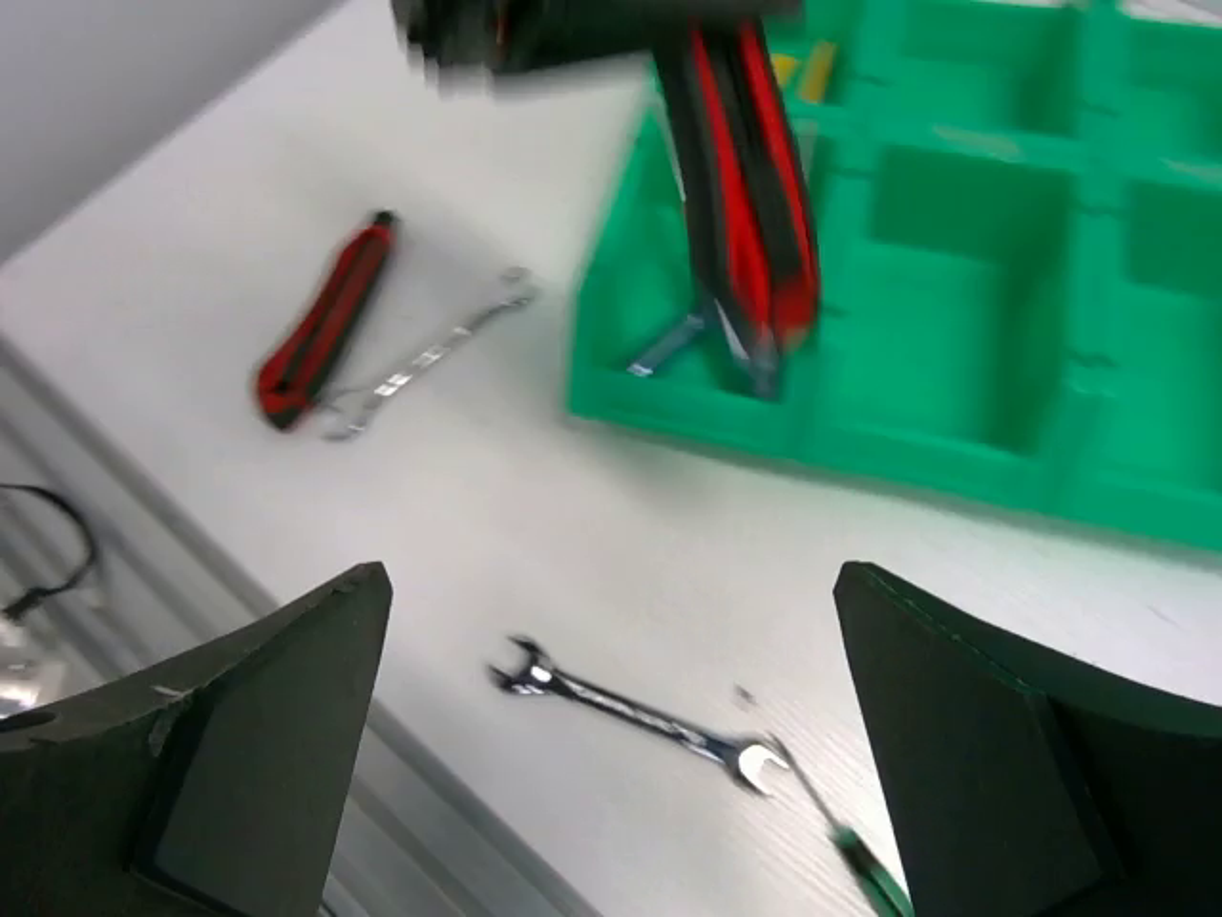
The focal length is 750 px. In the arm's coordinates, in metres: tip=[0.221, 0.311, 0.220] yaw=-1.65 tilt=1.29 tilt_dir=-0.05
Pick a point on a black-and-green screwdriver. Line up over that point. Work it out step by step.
Black-and-green screwdriver: at (881, 887)
Going straight down, the gripper lands at: (660, 721)
Offset right in the picture ≈ 0.093 m
Offset up in the picture ≈ -0.070 m
Picture right, in the arm's axes = (cos(yaw), sin(yaw)) = (cos(-1.65), sin(-1.65)) = (-0.079, -0.997)
Picture up, in the arm's axes = (-sin(yaw), cos(yaw)) = (0.997, -0.079)
Move = offset right * picture right + offset up * picture up = 0.093 * (-0.079, -0.997) + (-0.070) * (0.997, -0.079) = (-0.077, -0.087) m
New position = tip + move = (0.221, 0.311) + (-0.077, -0.087) = (0.144, 0.224) m
Length of the move = sqrt((-0.077)^2 + (-0.087)^2) = 0.116 m
Already lined up (within 0.02 m)? 0.116 >= 0.02, so no
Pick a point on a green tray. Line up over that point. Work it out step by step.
Green tray: at (1012, 352)
Going straight down, the gripper lands at: (660, 721)
Offset right in the picture ≈ 0.199 m
Offset up in the picture ≈ 0.186 m
Picture right, in the arm's axes = (cos(yaw), sin(yaw)) = (cos(-1.65), sin(-1.65)) = (-0.079, -0.997)
Picture up, in the arm's axes = (-sin(yaw), cos(yaw)) = (0.997, -0.079)
Move = offset right * picture right + offset up * picture up = 0.199 * (-0.079, -0.997) + 0.186 * (0.997, -0.079) = (0.170, -0.213) m
New position = tip + move = (0.221, 0.311) + (0.170, -0.213) = (0.391, 0.098) m
Length of the move = sqrt(0.170^2 + (-0.213)^2) = 0.273 m
Already lined up (within 0.02 m)? 0.273 >= 0.02, so no
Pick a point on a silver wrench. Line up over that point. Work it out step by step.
Silver wrench: at (745, 755)
Going straight down, the gripper lands at: (660, 721)
Offset right in the picture ≈ 0.039 m
Offset up in the picture ≈ -0.016 m
Picture right, in the arm's axes = (cos(yaw), sin(yaw)) = (cos(-1.65), sin(-1.65)) = (-0.079, -0.997)
Picture up, in the arm's axes = (-sin(yaw), cos(yaw)) = (0.997, -0.079)
Move = offset right * picture right + offset up * picture up = 0.039 * (-0.079, -0.997) + (-0.016) * (0.997, -0.079) = (-0.019, -0.038) m
New position = tip + move = (0.221, 0.311) + (-0.019, -0.038) = (0.202, 0.273) m
Length of the move = sqrt((-0.019)^2 + (-0.038)^2) = 0.042 m
Already lined up (within 0.02 m)? 0.042 >= 0.02, so no
